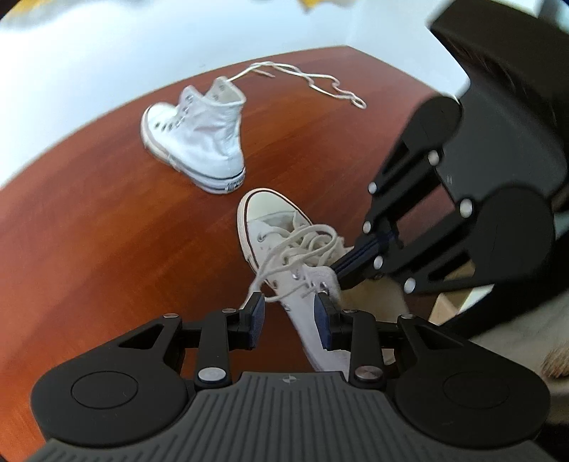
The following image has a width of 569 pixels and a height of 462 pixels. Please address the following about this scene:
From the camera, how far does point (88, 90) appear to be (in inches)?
14.38

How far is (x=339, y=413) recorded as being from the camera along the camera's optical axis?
0.045 metres

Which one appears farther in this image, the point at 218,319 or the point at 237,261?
the point at 237,261

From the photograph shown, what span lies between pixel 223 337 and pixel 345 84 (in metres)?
0.790

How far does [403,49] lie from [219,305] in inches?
48.25

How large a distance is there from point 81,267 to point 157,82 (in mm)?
480

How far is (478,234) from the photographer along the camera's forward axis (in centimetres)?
10.2

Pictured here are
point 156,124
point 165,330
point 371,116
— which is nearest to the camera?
point 165,330

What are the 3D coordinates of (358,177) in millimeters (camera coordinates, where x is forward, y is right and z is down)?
(436, 115, -96)

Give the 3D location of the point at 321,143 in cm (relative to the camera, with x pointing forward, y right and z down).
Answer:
(47.4, 5.6, -16.9)

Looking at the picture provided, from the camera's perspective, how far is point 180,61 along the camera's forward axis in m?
0.514

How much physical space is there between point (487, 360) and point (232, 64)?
832 mm

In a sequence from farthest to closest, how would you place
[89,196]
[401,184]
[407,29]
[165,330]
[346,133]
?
[407,29] → [346,133] → [89,196] → [401,184] → [165,330]

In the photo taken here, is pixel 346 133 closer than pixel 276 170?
No

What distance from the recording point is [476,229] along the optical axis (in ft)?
0.340

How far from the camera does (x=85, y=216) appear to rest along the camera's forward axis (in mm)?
296

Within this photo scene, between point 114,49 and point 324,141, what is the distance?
487 mm

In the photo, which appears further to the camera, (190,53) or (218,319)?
(190,53)

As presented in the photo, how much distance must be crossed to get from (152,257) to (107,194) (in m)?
0.141

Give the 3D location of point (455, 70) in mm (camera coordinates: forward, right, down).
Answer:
(808, 696, -696)

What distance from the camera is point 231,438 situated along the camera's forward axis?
0.121 ft

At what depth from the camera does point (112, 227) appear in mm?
297

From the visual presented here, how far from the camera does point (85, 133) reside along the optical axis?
39.4 centimetres
